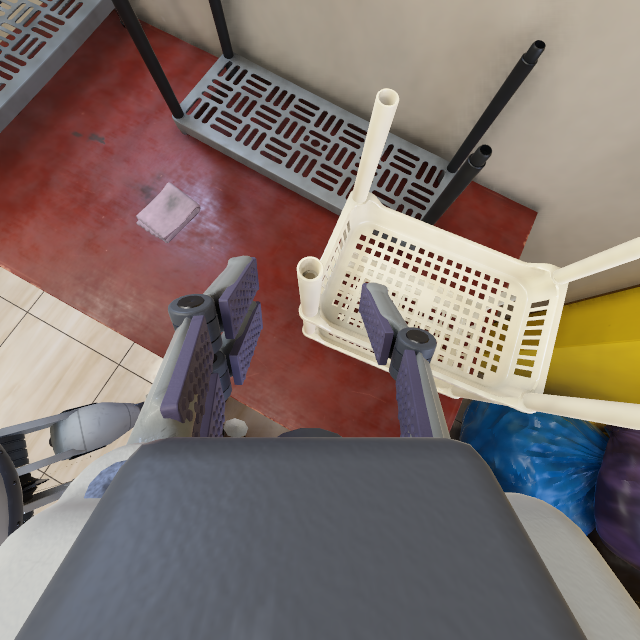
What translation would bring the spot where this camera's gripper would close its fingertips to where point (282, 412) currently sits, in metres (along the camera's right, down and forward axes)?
(-0.059, 0.163, 0.309)

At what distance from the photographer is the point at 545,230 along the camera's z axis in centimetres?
56.9

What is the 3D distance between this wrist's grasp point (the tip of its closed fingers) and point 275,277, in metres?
0.37

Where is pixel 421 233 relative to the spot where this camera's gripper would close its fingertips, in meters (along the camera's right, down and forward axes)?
(0.139, -0.110, 0.208)

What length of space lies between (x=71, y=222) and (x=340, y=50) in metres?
0.59

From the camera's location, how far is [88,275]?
473mm

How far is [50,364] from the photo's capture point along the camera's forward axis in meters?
1.15

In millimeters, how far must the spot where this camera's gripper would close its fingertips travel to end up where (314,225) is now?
419

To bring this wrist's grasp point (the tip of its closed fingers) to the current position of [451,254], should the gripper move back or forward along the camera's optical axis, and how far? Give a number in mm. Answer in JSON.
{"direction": "forward", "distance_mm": 215}

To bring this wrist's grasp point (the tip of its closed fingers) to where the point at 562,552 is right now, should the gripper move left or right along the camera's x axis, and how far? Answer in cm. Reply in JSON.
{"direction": "right", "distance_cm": 3.6}

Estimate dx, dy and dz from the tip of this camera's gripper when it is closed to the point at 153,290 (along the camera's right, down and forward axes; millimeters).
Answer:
(-299, -49, 340)

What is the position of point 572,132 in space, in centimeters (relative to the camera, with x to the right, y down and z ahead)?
(39.2, -29.1, 40.1)

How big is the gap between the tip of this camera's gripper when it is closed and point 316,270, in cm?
6.4

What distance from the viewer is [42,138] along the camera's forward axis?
522 millimetres

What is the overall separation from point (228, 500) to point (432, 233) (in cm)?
37.4

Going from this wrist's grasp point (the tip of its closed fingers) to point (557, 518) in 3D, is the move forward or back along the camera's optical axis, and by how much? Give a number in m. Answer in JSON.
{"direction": "back", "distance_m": 0.096}

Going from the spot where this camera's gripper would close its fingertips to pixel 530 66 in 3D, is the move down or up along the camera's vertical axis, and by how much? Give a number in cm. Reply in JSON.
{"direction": "up", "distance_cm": 31.7}

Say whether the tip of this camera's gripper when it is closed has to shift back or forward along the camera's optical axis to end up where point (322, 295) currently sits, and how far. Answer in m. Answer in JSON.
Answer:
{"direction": "forward", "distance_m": 0.190}

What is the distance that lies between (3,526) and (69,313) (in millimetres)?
1184

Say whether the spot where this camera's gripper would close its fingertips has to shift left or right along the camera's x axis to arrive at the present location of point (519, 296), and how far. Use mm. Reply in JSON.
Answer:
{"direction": "right", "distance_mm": 268}
